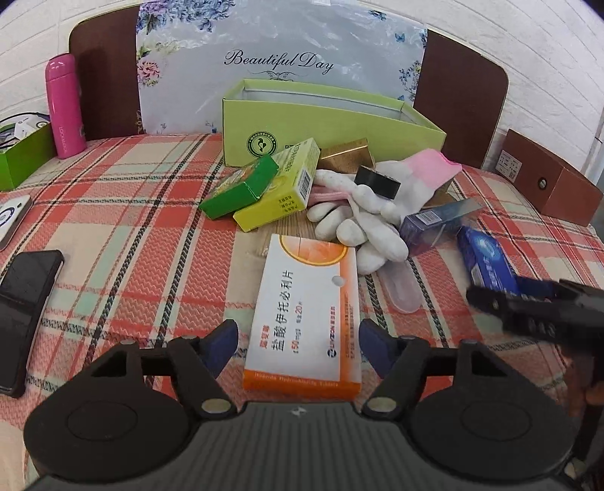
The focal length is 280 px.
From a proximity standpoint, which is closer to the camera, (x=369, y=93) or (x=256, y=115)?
(x=256, y=115)

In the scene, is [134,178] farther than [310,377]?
Yes

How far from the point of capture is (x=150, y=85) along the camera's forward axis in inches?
14.15

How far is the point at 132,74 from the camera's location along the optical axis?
0.341m

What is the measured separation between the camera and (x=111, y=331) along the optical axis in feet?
0.516

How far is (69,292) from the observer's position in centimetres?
17.1

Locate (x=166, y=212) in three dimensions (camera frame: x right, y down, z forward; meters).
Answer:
(-0.132, -0.043, 0.257)

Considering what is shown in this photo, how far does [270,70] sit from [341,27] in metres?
0.136

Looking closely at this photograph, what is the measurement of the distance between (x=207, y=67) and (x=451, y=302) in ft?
1.514

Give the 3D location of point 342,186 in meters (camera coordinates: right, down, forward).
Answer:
(0.039, -0.061, 0.242)

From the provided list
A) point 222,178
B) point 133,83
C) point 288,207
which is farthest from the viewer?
point 133,83

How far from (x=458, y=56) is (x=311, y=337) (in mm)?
524

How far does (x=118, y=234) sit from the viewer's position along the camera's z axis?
8.88 inches

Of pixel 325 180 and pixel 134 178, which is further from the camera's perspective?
pixel 134 178

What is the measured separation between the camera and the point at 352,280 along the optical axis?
0.191 m

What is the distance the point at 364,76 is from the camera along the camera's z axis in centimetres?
38.2

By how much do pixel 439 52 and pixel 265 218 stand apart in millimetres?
433

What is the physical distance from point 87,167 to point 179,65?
0.215m

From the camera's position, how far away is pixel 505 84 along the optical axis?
365 millimetres

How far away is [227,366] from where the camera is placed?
0.512 ft

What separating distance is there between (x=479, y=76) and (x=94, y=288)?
64.9 centimetres

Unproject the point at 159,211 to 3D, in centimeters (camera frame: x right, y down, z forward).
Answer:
(-14.0, -4.4, 25.7)

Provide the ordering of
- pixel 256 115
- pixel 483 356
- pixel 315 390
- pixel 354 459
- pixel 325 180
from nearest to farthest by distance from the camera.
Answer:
pixel 354 459, pixel 483 356, pixel 315 390, pixel 325 180, pixel 256 115
